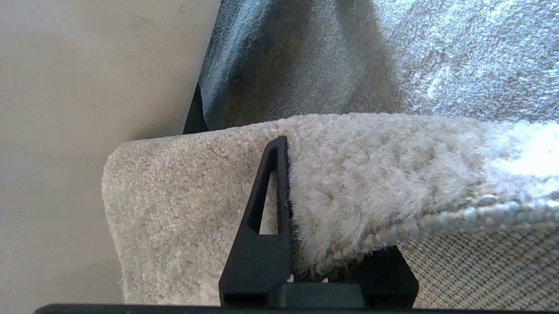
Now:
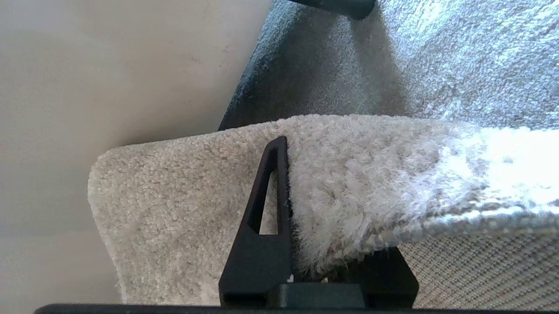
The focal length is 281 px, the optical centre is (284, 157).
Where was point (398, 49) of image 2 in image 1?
[382, 15]
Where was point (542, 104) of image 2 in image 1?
[539, 61]
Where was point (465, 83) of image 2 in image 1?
[455, 46]
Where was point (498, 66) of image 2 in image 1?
[490, 24]
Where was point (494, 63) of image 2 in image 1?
[486, 20]
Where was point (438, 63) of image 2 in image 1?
[425, 27]
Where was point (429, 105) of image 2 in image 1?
[417, 74]
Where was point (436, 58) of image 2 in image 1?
[423, 21]
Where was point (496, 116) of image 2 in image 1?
[488, 79]
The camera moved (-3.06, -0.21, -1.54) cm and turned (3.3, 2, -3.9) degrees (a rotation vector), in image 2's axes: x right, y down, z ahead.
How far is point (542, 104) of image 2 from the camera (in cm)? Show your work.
Match in image 1: (539, 61)
Lens distortion: small
With the camera's turn undone = (539, 61) rotated by (-3.3, -2, 3.9) degrees = (523, 98)
Shift in x = 523 − 542 = -19 px
Pixels from centre = 523 − 284 = 239 px
Depth = (focal length × move right − pixels from centre × move ahead) ÷ shift = (281 × (-3.06) − 239 × (-1.54)) ÷ (-19) = (-859.86 − (-368.06)) ÷ (-19) = -491.8 ÷ (-19) = 25.9 cm
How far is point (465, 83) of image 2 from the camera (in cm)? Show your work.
Match in image 1: (455, 46)
Lens distortion: small
With the camera's turn undone = (455, 46) rotated by (-3.3, -2, 3.9) degrees = (445, 77)
Shift in x = 445 − 465 = -20 px
Pixels from centre = 445 − 284 = 161 px
Depth = (focal length × move right − pixels from centre × move ahead) ÷ shift = (281 × (-3.06) − 161 × (-1.54)) ÷ (-20) = (-859.86 − (-247.94)) ÷ (-20) = -611.92 ÷ (-20) = 30.6 cm
